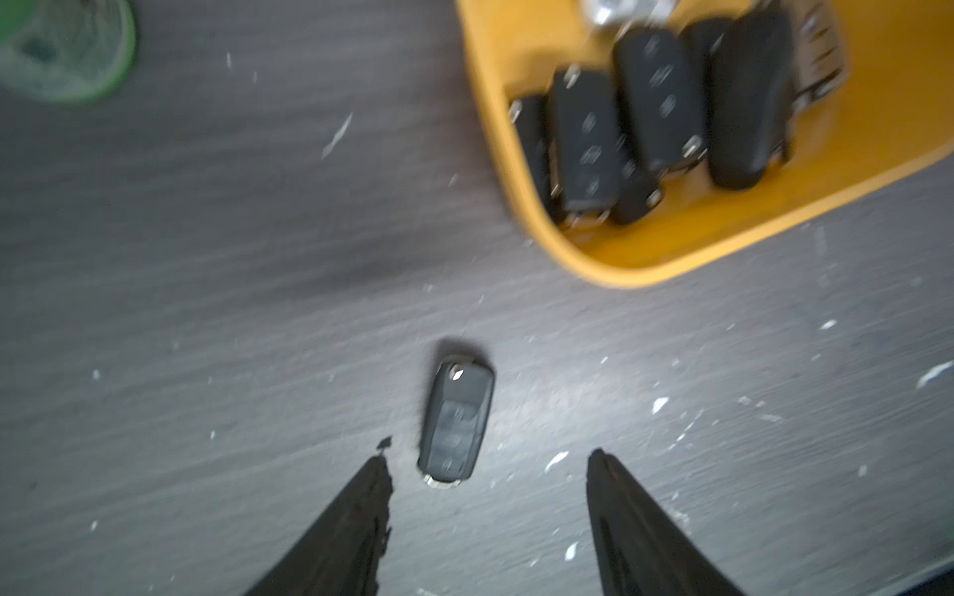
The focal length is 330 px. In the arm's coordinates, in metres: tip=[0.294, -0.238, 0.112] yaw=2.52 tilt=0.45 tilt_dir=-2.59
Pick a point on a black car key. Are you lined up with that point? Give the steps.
Black car key: pixel (458, 406)
Where the gripper would land: (456, 383)
Gap right in the image ≈ 0.001 m
Gap up in the image ≈ -0.012 m
Image right, in the arm's axes = (cos(yaw), sin(yaw)) = (cos(2.52), sin(2.52)) = (-0.813, 0.582)
Image up, in the arm's axes = (-sin(yaw), cos(yaw)) = (-0.582, -0.813)
Move = gap right * image right + gap up * image up = 0.001 * (-0.813, 0.582) + (-0.012) * (-0.582, -0.813) = (0.006, 0.010) m
New position = tip + move = (0.294, -0.238) + (0.006, 0.010) = (0.300, -0.228) m
Length of the move = sqrt(0.006^2 + 0.010^2) = 0.012 m
Lined up (within 0.02 m)? 0.012 < 0.02, so yes
